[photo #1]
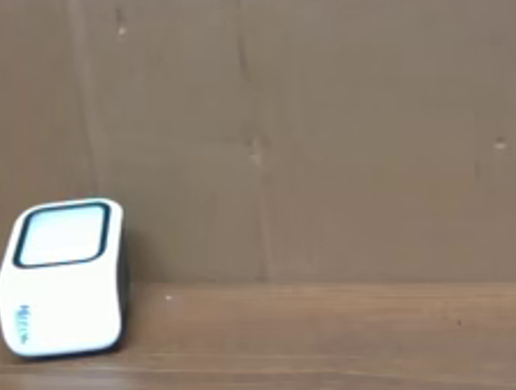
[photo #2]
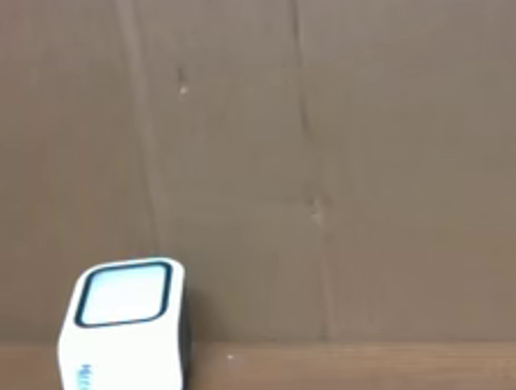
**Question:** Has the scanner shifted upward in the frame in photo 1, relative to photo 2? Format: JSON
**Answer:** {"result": "yes"}

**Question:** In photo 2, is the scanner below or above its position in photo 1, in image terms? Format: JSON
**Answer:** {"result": "below"}

